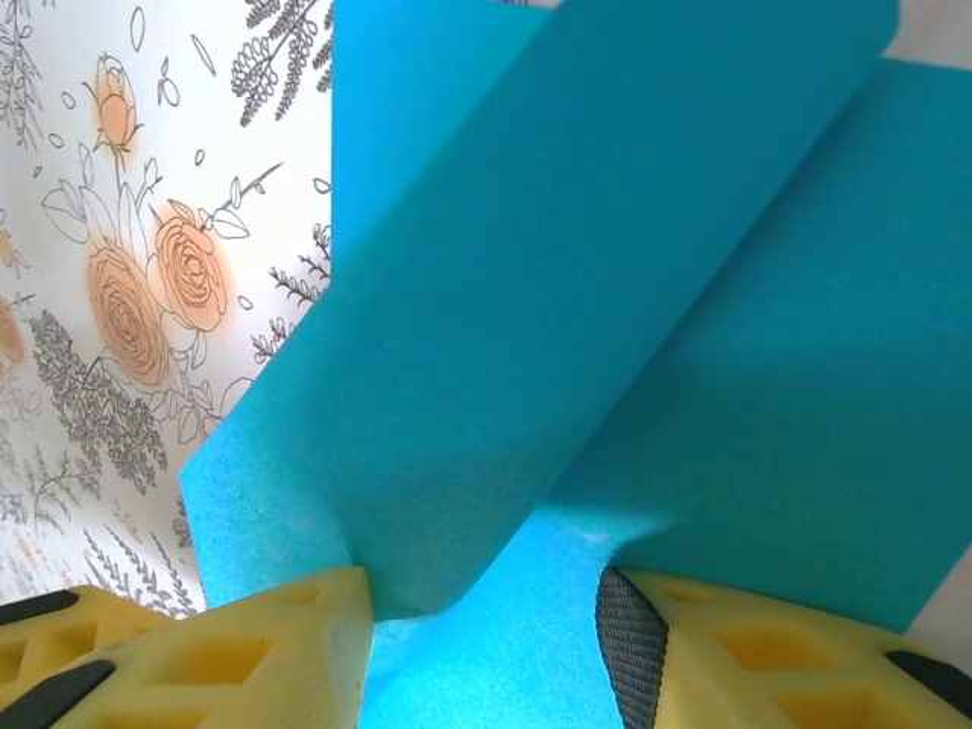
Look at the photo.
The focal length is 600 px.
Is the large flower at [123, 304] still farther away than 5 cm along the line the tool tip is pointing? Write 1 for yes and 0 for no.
1
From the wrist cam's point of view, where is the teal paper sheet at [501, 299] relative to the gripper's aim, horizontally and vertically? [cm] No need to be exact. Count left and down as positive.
0, -5
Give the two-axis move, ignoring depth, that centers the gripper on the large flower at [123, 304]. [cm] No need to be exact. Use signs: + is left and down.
10, -2
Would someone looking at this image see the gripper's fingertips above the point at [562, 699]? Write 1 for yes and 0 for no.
1
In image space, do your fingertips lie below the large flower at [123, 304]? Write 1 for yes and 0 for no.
1
